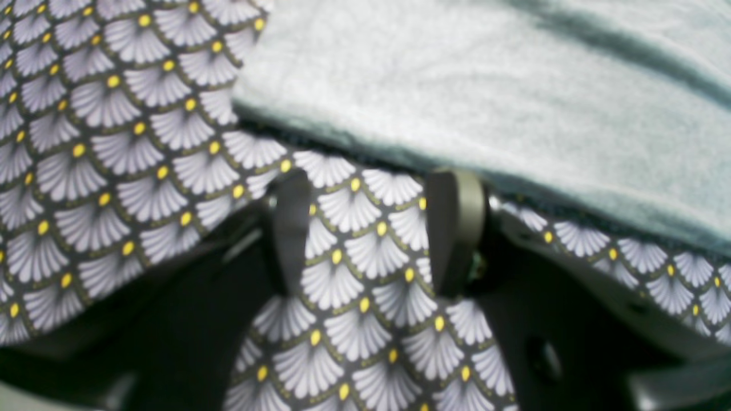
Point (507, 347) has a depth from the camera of 0.08 m.
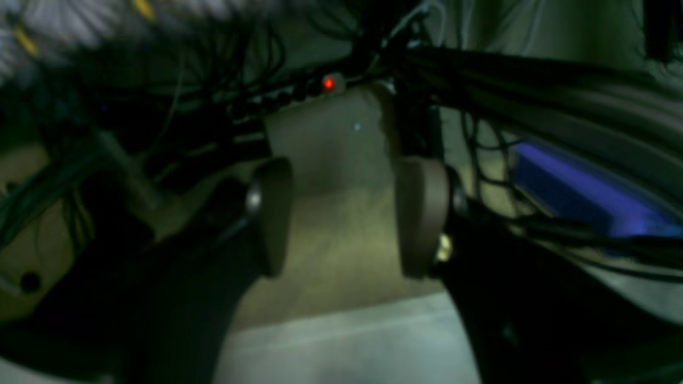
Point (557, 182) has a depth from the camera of 0.24 m.
